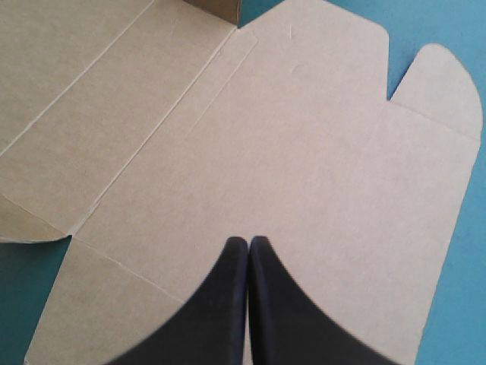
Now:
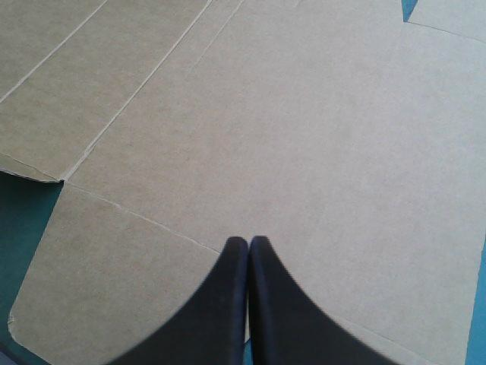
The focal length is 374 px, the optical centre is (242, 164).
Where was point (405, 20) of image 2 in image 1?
[388, 99]
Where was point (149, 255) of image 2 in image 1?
[147, 315]
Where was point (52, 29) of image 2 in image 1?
[60, 69]
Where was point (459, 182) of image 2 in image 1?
[410, 264]
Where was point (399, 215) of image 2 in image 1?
[359, 291]
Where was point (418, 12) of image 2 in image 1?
[399, 92]
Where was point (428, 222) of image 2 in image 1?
[381, 299]
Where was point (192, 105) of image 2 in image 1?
[191, 167]
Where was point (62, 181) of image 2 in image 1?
[70, 236]
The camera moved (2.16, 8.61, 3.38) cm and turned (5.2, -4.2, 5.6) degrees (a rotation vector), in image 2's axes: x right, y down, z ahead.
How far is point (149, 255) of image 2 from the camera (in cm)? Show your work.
Same point in image 1: (147, 315)
Lens distortion: small
Corrected for the turn = (147, 315) rotated by (-5.2, 4.2, -5.6) degrees = (189, 361)
Parallax in y = 361 - 255 = 106 px
Pixels from centre = 361 - 164 = 197 px
Depth = (focal length * move down - pixels from centre * move ahead) / parallax = (374 * 8.61 - 197 * 3.38) / 106 = (3220.14 - 665.86) / 106 = 2554.28 / 106 = 24.1 cm
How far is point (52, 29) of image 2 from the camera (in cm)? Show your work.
Same point in image 1: (60, 69)
Lens distortion: small
Corrected for the turn = (60, 69) rotated by (-5.2, 4.2, -5.6) degrees = (89, 123)
Parallax in y = 123 - 29 = 94 px
Pixels from centre = 123 - 164 = -41 px
Depth = (focal length * move down - pixels from centre * move ahead) / parallax = (374 * 8.61 - (-41) * 3.38) / 94 = (3220.14 - (-138.58)) / 94 = 3358.72 / 94 = 35.7 cm
